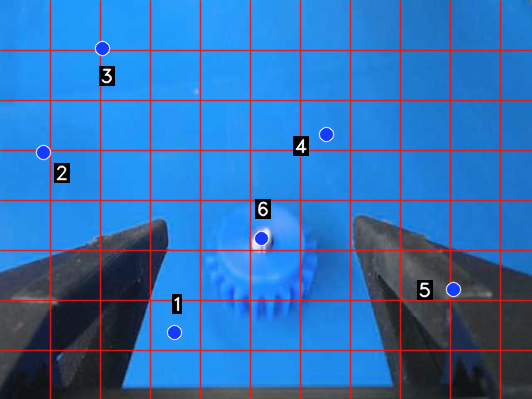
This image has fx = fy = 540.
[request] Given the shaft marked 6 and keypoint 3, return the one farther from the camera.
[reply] Keypoint 3.
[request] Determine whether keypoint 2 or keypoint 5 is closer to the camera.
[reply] Keypoint 5.
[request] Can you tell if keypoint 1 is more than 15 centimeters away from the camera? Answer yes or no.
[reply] Yes.
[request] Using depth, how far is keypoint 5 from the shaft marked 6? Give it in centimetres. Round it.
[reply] 20 centimeters.
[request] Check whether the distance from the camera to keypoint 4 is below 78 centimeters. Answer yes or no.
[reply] Yes.
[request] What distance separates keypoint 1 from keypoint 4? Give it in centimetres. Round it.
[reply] 17 centimeters.
